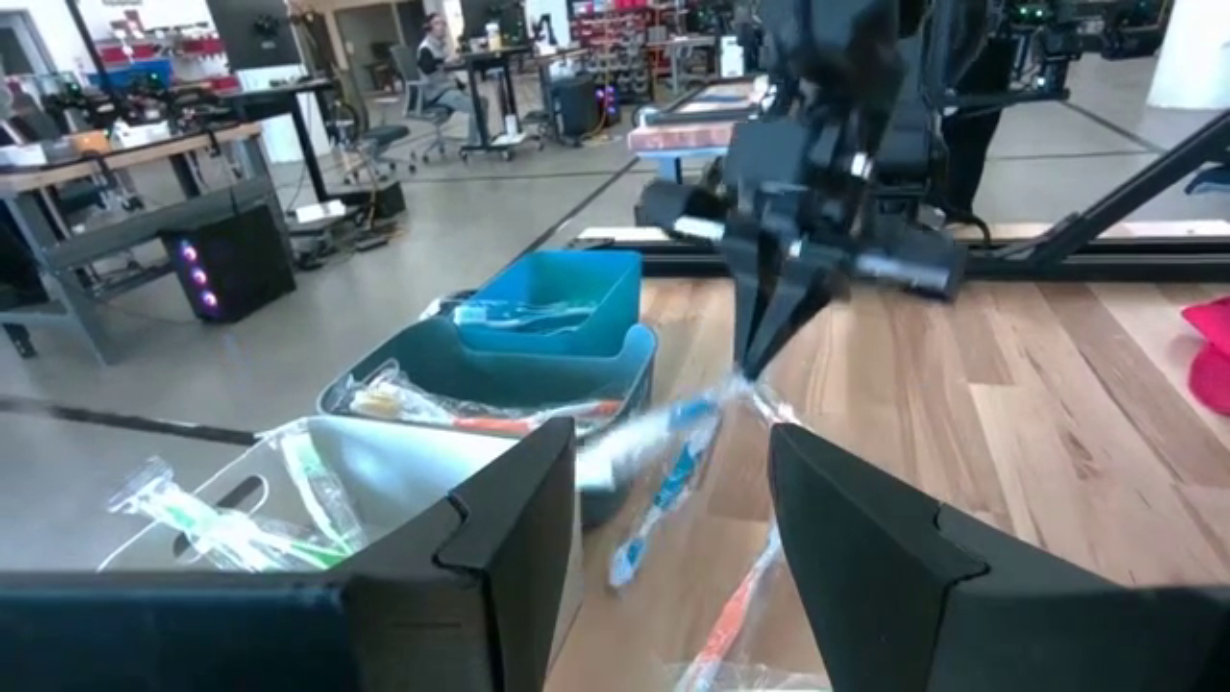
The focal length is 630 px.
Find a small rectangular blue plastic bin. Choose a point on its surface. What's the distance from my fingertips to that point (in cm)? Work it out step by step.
Where the fingertips would meet: pixel (676, 460), depth ≈ 11.0 cm
Small rectangular blue plastic bin: pixel (558, 277), depth ≈ 63.7 cm
Forward = object depth − fingertip depth = 63.7 − 11.0 = 52.7 cm
Right of the fingertips ≈ -7.2 cm
Down from the fingertips ≈ -9.4 cm
Total distance = √(forward² + right² + down²) = √(52.7² + (-7.2)² + (-9.4)²) = 54.0 cm
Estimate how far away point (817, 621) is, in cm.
8.7
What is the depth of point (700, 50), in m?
5.008
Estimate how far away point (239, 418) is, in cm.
221.9
